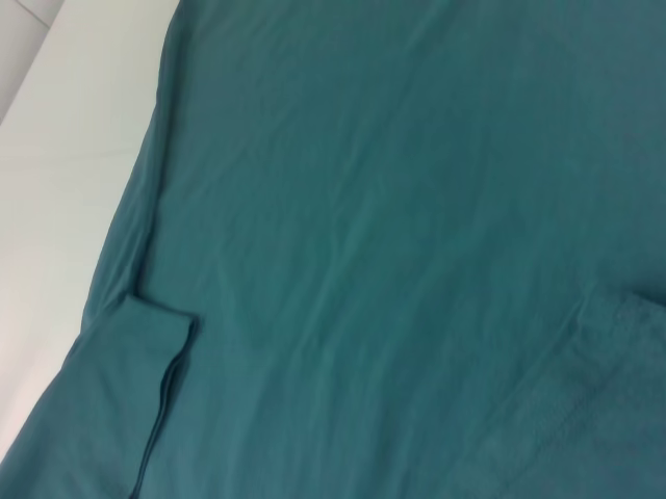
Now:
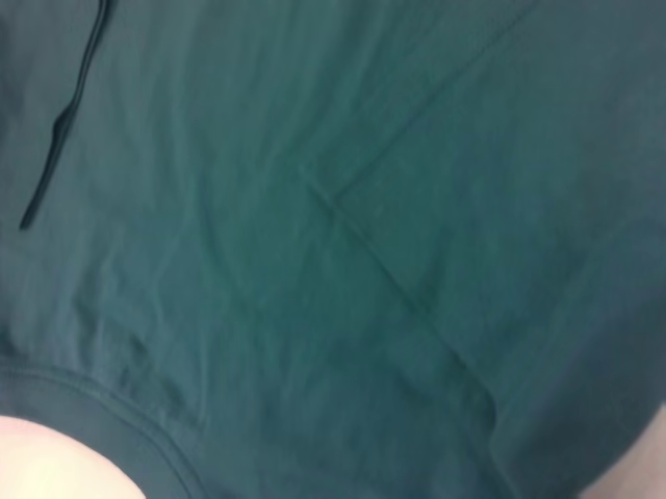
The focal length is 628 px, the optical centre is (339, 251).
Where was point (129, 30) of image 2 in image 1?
[186, 427]
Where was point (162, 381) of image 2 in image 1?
out of view
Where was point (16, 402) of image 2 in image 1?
out of view
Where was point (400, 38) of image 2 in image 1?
[429, 469]
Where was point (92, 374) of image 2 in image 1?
out of view
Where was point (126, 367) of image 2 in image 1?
out of view
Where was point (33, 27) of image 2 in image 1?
[98, 415]
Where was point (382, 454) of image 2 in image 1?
out of view
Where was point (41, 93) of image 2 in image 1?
[101, 480]
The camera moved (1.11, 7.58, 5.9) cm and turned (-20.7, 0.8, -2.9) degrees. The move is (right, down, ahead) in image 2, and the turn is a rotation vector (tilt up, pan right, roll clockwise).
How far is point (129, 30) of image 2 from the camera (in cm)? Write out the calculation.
Match in image 1: (186, 427)
Lens distortion: small
Corrected for the turn = (186, 427) rotated by (20.7, -0.8, 2.9) degrees = (179, 188)
Parallax in y = 188 - 30 = 158 px
Pixels from centre = 188 - 251 = -63 px
Depth = (focal length * move down - pixels from centre * move ahead) / parallax = (628 * 7.58 - (-63) * 5.9) / 158 = (4760.24 - (-371.7)) / 158 = 5131.94 / 158 = 32.5 cm
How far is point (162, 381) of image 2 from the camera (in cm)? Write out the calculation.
Match in image 1: out of view, so can't triangulate
Depth: about 27.8 cm
